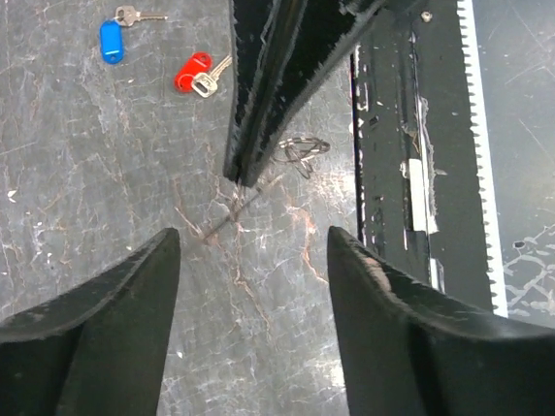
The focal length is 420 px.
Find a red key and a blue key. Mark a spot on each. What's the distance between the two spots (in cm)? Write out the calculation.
Red key: at (200, 61), depth ≈ 42.7 cm
Blue key: at (112, 30), depth ≈ 43.2 cm
Offset in the image plane ≈ 9.8 cm
Depth offset = 43.2 − 42.7 = 0.5 cm
Distance = √(offset in the image plane² + depth offset²) = √(9.8² + 0.5²) = 9.8 cm
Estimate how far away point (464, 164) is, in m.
0.402
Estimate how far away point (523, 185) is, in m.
0.398
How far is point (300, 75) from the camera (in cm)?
11.4
